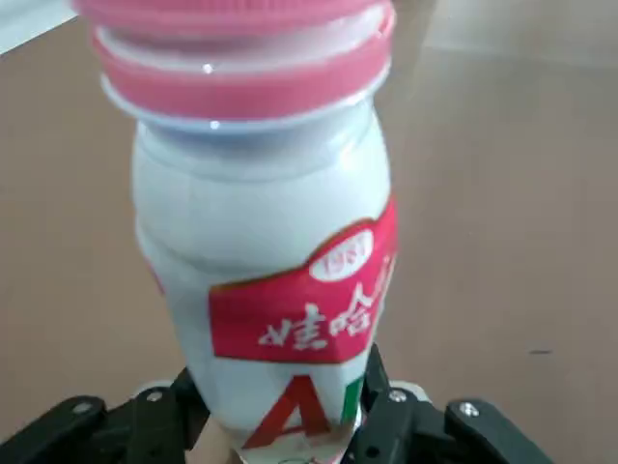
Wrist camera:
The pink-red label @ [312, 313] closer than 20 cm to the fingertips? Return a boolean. True
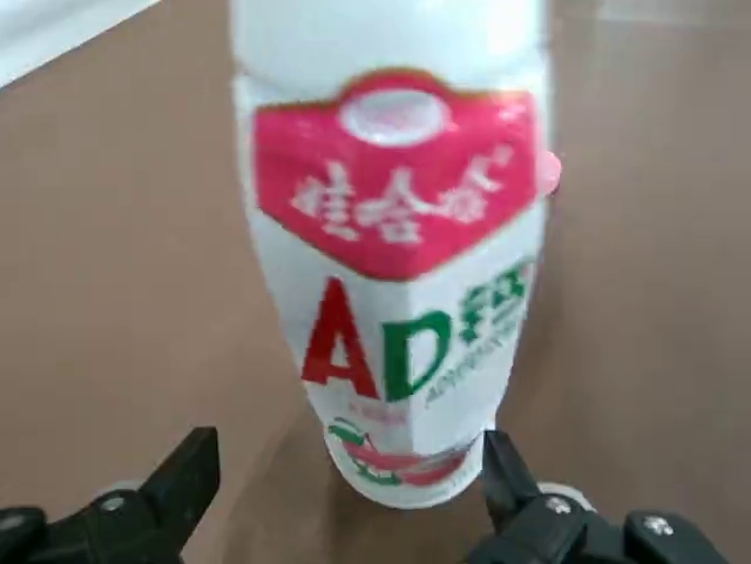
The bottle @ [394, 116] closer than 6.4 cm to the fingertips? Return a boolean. False
